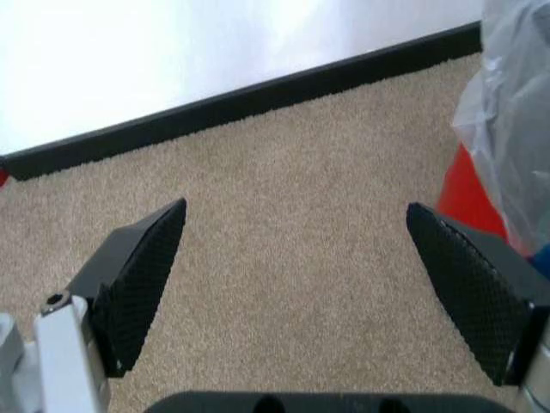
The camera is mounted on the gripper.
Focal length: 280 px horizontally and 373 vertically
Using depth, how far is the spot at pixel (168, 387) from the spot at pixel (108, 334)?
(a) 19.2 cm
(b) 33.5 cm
b
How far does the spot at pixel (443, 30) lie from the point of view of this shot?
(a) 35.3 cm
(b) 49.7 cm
b
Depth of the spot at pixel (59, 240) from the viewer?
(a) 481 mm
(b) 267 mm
a
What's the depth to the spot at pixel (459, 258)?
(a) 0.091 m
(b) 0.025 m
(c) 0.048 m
a
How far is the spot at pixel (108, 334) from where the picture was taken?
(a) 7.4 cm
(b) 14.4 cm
a
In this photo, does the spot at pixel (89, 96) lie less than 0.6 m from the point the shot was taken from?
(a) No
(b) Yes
b
